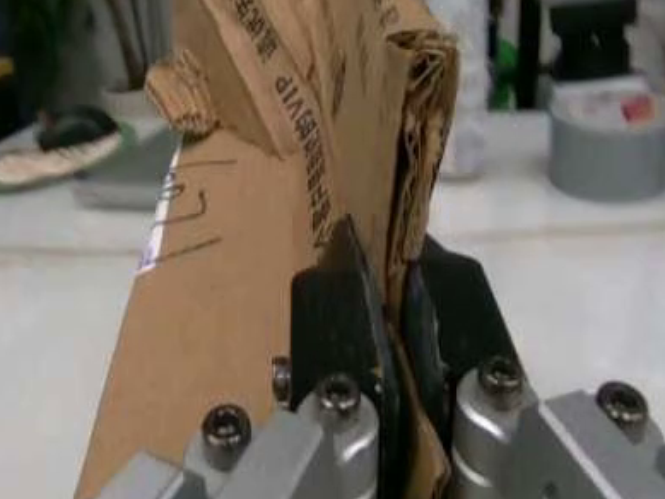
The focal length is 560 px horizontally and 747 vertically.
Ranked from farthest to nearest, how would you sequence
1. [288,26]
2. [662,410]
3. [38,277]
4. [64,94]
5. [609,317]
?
[64,94] > [38,277] > [609,317] > [662,410] > [288,26]

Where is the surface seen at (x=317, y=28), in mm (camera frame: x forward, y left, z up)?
(183, 5, 55)

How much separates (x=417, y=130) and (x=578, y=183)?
0.410m

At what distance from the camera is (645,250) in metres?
0.406

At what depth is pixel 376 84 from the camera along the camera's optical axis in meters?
0.129

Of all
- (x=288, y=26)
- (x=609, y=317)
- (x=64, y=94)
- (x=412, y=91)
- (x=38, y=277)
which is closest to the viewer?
(x=412, y=91)

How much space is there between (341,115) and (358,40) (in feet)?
0.060

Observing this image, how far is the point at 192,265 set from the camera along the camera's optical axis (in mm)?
163

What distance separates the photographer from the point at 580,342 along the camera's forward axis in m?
0.338

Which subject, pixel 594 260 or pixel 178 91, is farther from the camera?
pixel 594 260

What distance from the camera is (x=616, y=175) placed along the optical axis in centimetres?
46.1

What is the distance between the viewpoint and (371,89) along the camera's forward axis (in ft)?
0.432

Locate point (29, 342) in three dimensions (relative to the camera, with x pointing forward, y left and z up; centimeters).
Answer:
(40.1, 22.4, -5.2)

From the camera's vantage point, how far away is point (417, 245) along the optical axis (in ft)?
0.402

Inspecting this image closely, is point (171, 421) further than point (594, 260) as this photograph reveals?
No

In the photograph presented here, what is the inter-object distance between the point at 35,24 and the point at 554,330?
2725mm

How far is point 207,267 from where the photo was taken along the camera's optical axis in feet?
0.533

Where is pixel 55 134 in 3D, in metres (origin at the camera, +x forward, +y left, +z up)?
(0.761, 0.389, 0.122)

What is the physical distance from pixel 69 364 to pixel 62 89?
9.511 ft

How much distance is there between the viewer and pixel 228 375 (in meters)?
0.139

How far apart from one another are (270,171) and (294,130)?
13 mm

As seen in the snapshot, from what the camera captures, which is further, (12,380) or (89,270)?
(89,270)

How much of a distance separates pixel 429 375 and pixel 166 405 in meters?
0.068
